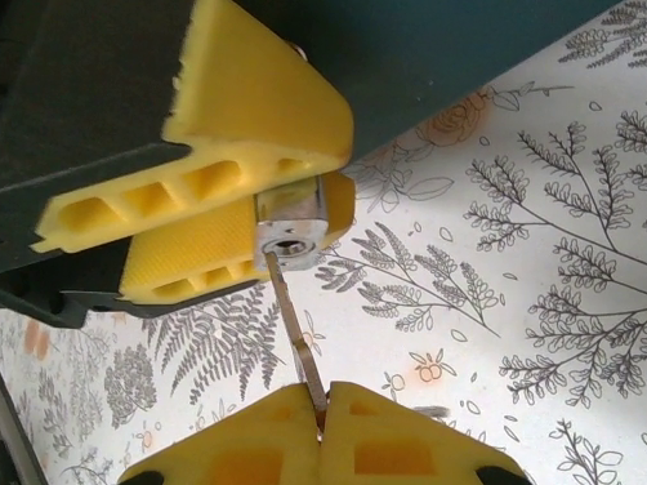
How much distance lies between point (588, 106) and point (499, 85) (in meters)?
0.034

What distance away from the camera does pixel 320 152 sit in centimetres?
9.9

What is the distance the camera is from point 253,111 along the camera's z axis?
0.090 metres

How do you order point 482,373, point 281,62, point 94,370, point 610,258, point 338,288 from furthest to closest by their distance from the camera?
point 94,370 → point 338,288 → point 482,373 → point 610,258 → point 281,62

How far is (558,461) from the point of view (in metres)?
0.148

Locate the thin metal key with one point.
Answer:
(298, 342)

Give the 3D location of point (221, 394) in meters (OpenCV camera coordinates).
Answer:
(-0.053, 0.078, 0.263)

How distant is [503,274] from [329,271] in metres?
0.080

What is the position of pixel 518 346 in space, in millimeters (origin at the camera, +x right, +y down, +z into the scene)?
(62, 33, 162)

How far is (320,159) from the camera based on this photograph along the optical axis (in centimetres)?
10.0

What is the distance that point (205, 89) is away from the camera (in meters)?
0.085

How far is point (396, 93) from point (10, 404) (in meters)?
0.537

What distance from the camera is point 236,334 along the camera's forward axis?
0.865 feet

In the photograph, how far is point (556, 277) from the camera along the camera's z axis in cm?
15.8

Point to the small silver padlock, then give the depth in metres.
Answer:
(291,231), 0.113 metres

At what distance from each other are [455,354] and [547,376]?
0.102ft

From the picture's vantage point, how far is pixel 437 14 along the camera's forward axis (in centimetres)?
11.0

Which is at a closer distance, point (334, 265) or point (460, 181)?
point (460, 181)

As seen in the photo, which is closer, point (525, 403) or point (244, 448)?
point (244, 448)
